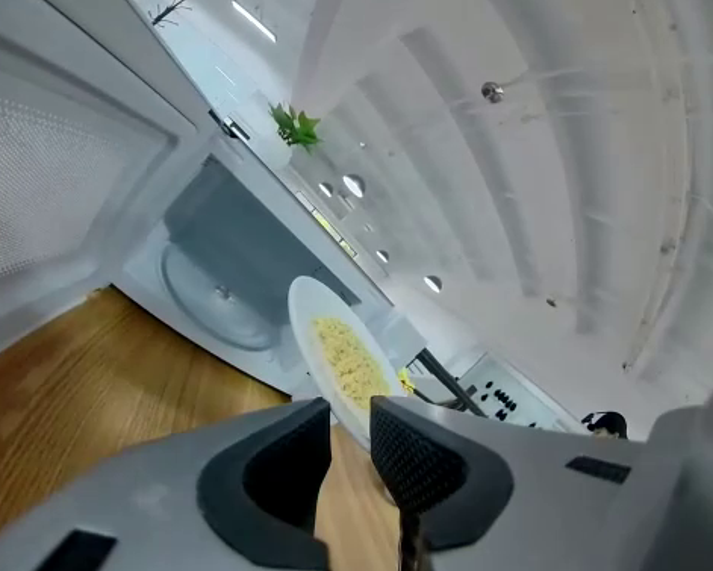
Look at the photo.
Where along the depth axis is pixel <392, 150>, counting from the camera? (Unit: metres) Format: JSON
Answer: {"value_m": 4.46}
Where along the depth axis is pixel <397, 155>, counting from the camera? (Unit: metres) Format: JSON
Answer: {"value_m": 4.47}
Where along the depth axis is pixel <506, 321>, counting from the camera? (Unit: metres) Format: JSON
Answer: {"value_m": 4.75}
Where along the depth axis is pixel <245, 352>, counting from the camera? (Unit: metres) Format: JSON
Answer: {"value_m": 0.31}
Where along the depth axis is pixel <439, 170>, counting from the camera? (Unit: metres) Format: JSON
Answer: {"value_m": 4.01}
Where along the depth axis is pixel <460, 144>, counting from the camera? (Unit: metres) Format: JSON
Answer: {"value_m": 3.10}
